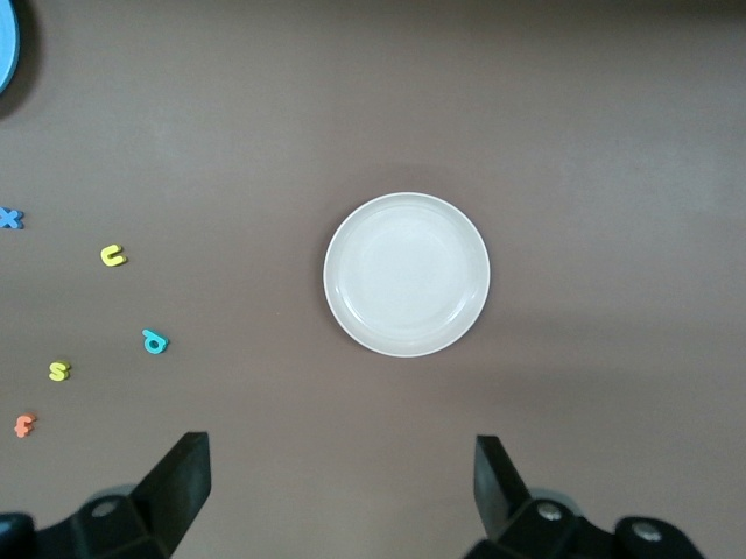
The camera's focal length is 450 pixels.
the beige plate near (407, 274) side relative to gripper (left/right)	right
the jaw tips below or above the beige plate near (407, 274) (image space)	below
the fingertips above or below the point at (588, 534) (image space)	above
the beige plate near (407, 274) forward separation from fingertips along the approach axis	397 mm
